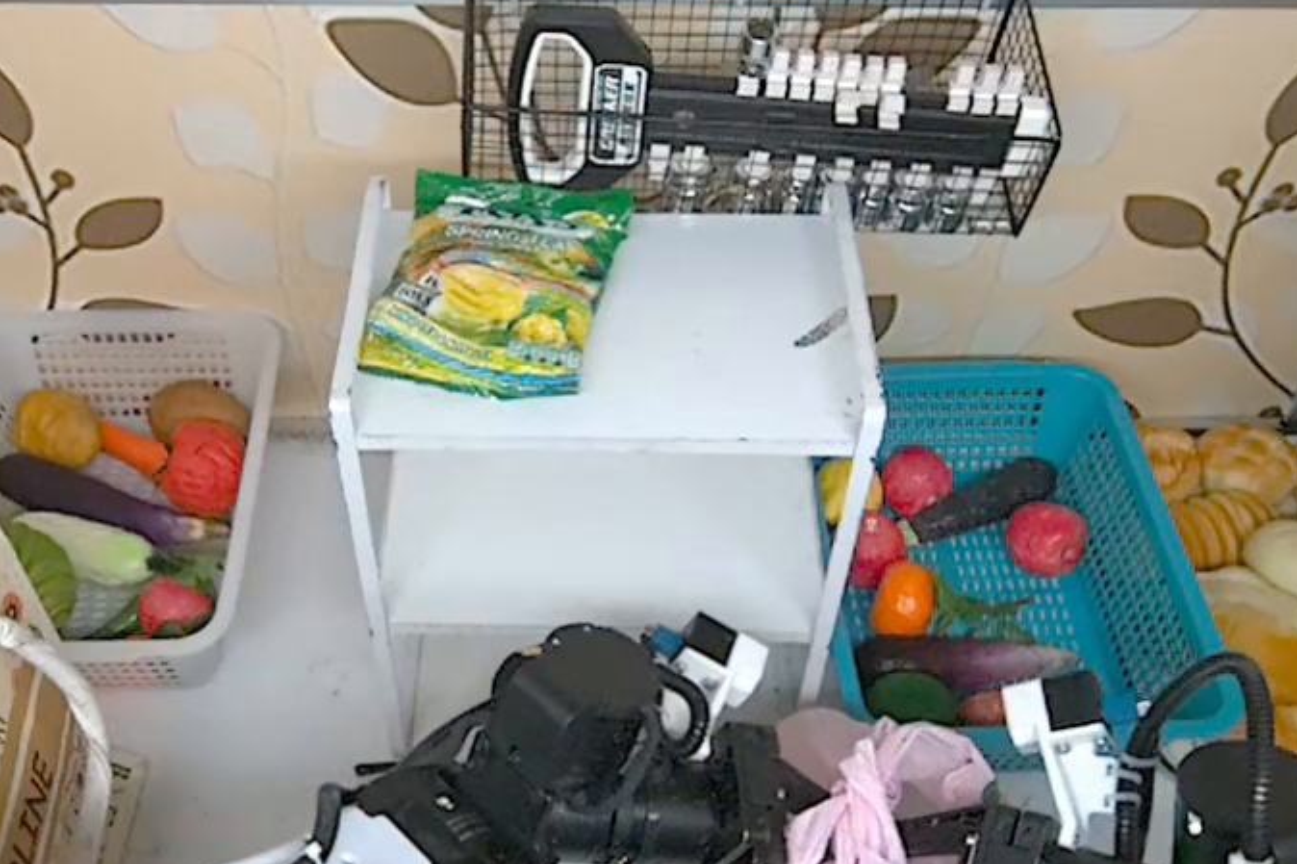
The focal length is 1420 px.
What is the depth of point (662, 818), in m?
0.686
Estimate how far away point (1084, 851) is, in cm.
68.9
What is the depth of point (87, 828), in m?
0.820
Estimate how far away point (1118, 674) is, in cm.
104.3
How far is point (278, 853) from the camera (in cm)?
57.1
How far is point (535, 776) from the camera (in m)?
0.637
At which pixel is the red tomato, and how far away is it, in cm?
(203, 457), 109.3 cm
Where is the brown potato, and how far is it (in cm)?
(70, 432), 114.0 cm
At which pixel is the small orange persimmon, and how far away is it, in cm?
(905, 589), 104.3 cm
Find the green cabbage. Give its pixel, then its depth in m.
(56, 585), 1.037 m
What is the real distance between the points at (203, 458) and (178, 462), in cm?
2.0
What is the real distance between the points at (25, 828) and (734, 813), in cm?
43.6
